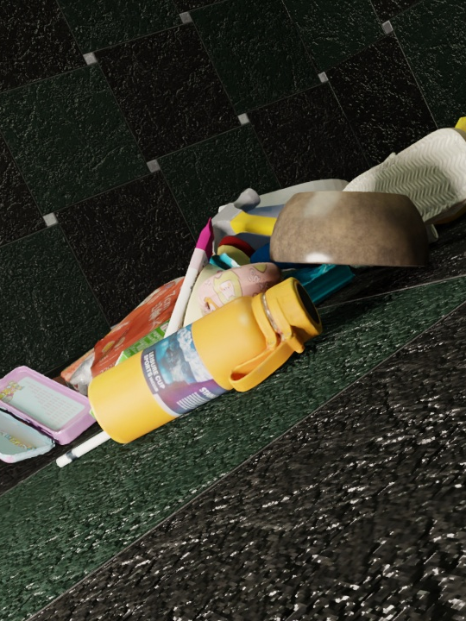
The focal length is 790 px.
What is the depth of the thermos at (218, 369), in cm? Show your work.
Edge pixels: (99, 422), (314, 304)
Actual size across the line of sight ≈ 23.8 cm
Size in pixels = √((314 - 99)² + (422 - 304)²) = 245 px
Distance = focal length · actual size / size in pixels = 790 · 23.8 / 245 = 76.7 cm
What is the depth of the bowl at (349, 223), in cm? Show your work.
Edge pixels: (273, 229), (428, 235)
Actual size across the line of sight ≈ 16.1 cm
Size in pixels = √((428 - 273)² + (235 - 229)²) = 155 px
Distance = focal length · actual size / size in pixels = 790 · 16.1 / 155 = 82.1 cm
